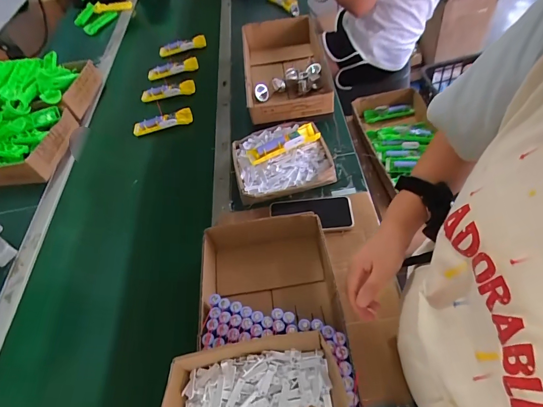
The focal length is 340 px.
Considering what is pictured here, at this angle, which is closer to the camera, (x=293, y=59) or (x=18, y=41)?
(x=293, y=59)

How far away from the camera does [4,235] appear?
0.838 metres

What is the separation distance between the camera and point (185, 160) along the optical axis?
1.114 metres

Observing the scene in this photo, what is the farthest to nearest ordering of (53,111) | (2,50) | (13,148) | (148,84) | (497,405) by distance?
(2,50) → (148,84) → (53,111) → (13,148) → (497,405)

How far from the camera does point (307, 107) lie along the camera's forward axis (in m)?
0.800

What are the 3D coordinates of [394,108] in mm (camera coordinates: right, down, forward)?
(402, -312, 1089)

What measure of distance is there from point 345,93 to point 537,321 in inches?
46.93

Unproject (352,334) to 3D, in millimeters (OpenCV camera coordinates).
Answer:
(132, 214, 546)

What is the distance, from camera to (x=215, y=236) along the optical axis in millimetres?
620

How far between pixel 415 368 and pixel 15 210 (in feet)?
3.144

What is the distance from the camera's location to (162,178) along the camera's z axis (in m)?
1.143

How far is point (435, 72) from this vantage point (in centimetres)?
99.7

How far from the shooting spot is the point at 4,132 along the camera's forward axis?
3.018ft

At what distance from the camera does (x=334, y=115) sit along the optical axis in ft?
2.675

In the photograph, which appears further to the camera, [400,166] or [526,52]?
[400,166]

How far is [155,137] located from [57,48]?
854 millimetres

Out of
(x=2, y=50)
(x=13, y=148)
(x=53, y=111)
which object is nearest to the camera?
(x=13, y=148)

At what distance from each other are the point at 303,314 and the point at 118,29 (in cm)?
136.0

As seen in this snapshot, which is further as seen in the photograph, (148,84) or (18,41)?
(18,41)

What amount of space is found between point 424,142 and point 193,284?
1.012 metres

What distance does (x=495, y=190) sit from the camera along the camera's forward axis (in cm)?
23.2

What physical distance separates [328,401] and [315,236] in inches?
11.60

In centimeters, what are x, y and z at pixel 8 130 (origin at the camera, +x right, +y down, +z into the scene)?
(-69.4, -19.3, 92.2)
